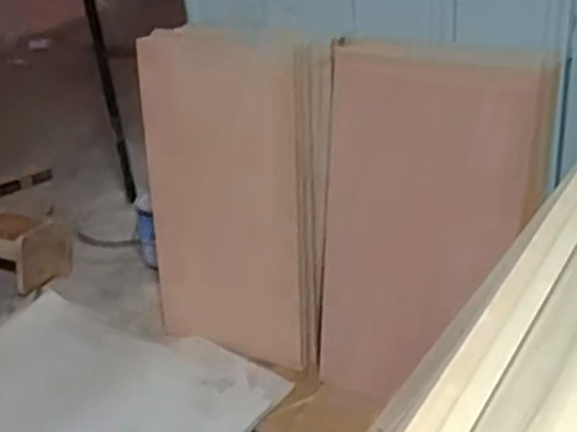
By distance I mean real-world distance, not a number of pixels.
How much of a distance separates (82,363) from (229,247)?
1.619 feet

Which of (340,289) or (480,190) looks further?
(340,289)

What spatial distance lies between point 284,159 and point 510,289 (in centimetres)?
107.1

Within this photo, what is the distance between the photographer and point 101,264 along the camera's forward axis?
7.476 ft

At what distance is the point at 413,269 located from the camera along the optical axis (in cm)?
153.3

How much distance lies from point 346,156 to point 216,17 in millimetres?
444

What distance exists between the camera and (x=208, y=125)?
1.67 m

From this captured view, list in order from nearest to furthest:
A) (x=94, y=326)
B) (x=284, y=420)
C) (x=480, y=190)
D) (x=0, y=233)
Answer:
(x=480, y=190) → (x=284, y=420) → (x=94, y=326) → (x=0, y=233)

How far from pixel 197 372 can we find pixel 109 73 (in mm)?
1009

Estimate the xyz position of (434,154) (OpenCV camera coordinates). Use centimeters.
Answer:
(28.9, -12.1, 146.2)

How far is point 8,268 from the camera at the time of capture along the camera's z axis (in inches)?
84.06

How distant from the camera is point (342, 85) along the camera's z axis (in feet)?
5.01

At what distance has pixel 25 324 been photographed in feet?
6.49

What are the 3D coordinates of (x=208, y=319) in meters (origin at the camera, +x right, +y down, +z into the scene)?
(-0.190, 0.244, 1.746)

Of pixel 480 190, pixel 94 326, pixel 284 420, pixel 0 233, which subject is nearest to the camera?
pixel 480 190

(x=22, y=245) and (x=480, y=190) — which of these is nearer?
(x=480, y=190)

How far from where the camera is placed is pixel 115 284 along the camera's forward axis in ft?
7.24

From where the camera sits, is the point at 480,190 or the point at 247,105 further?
the point at 247,105

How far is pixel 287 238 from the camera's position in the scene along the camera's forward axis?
5.464 feet

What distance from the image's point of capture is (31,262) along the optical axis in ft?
6.89

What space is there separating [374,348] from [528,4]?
761 mm

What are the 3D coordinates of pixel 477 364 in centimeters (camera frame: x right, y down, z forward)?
(13.2, 10.4, 51.3)

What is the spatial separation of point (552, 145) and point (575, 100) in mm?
97
